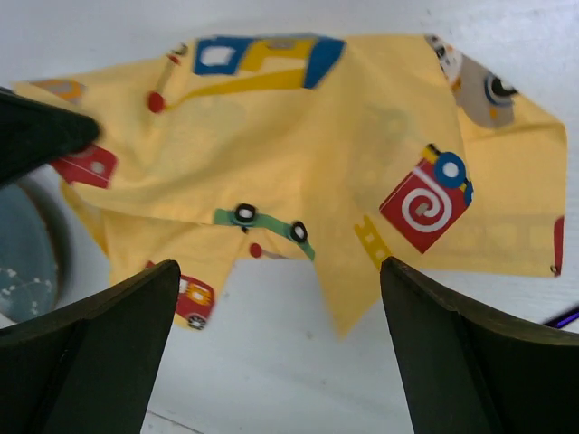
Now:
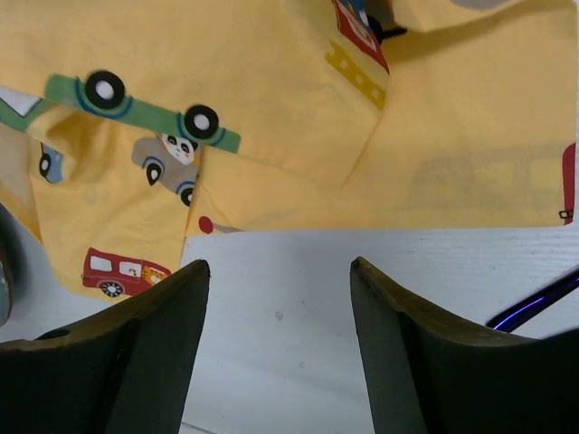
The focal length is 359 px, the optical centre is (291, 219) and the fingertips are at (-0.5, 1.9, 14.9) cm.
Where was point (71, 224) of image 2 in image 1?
[135, 241]
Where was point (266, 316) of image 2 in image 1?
[297, 335]
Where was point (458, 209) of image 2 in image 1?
[473, 257]
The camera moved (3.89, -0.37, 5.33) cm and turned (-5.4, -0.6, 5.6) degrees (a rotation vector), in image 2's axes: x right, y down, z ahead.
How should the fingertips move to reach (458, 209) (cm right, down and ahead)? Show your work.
Match in image 1: (473, 257)
Lens distortion: small
Without the rotation = (473, 257) rotated by (5.4, 0.6, -5.6) degrees = (478, 205)
Parallax in x = 478 - 458 = 20 px
Pixels from centre = 478 - 291 = 187 px
Depth = (focal length × move right - pixels from centre × move ahead) / parallax = (359 × 3.89 - 187 × 5.33) / 20 = (1396.51 - 996.71) / 20 = 399.8 / 20 = 20.0 cm
Right of the camera ≈ 9.5 cm
Down from the camera ≈ -0.6 cm
Offset = (right, down, depth) - fingertips = (9.5, -0.6, 20.0) - (-0.5, 1.9, 14.9) = (10.0, -2.5, 5.1) cm
Between the fingers? no
